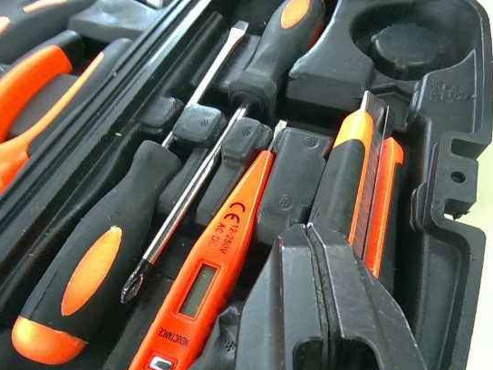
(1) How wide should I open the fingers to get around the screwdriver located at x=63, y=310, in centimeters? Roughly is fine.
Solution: Roughly 2 cm.
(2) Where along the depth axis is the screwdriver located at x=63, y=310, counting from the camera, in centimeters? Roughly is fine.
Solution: Roughly 11 cm.
